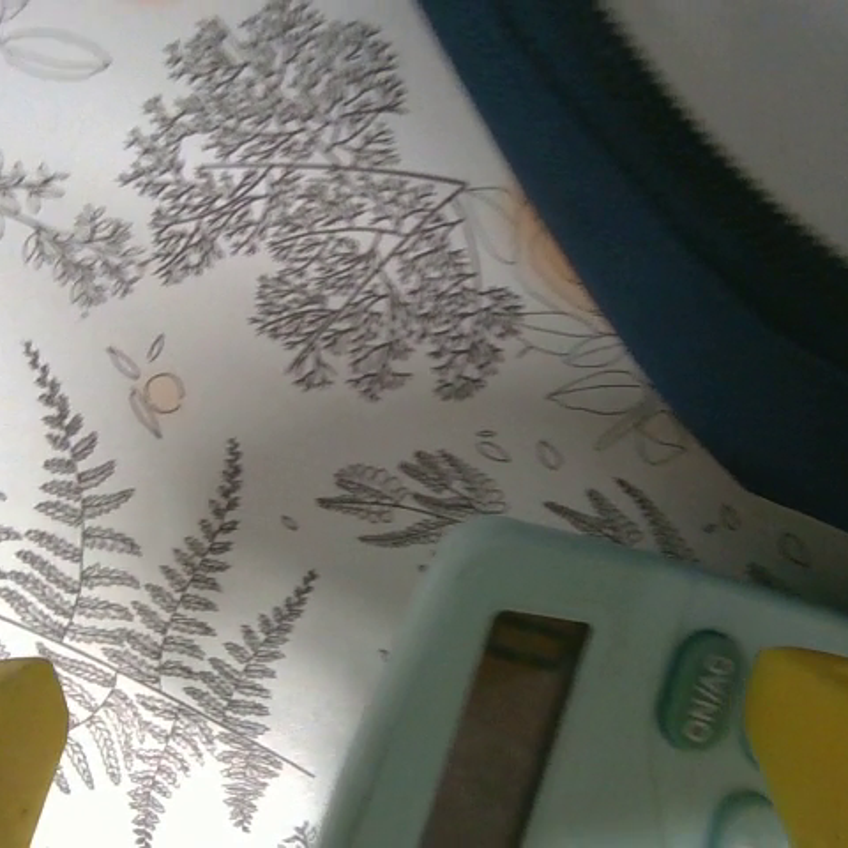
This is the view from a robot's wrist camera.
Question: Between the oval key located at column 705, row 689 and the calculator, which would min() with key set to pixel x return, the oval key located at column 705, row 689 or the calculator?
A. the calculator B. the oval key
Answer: A. the calculator

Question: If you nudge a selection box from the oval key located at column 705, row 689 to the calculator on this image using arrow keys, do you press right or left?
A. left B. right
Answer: A. left

